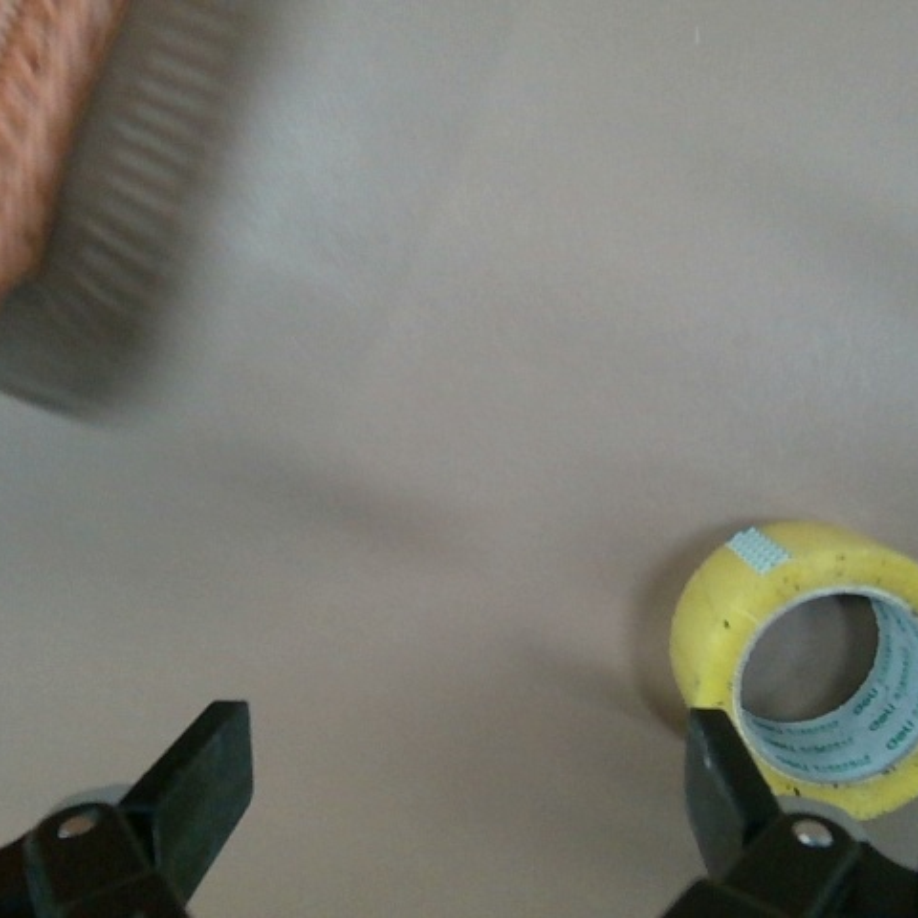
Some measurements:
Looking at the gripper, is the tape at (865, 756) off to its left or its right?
right
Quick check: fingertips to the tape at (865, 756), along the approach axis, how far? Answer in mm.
130 mm
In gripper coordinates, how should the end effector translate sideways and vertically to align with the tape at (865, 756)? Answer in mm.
right by 152 mm, down by 67 mm
